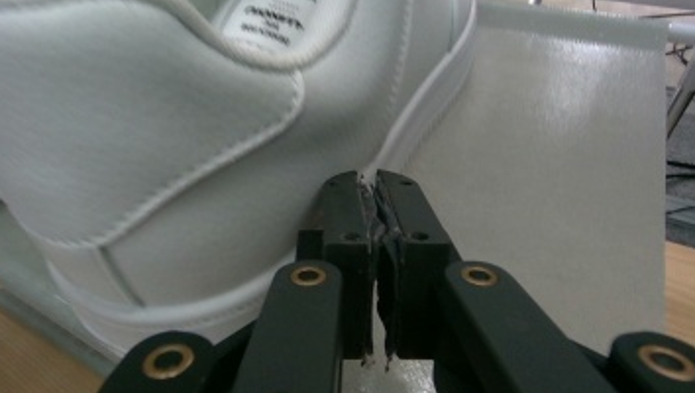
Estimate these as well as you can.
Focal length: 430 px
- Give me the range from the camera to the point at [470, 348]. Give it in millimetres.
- 63 millimetres, roughly.
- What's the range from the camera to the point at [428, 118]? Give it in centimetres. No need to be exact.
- 18 centimetres from the camera.
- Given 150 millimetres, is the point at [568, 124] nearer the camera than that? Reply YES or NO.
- NO.
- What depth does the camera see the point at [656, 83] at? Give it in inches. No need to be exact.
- Its depth is about 8 inches.
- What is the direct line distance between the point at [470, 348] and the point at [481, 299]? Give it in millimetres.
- Best guess: 8 millimetres.
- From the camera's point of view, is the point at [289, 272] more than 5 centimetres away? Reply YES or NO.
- YES.
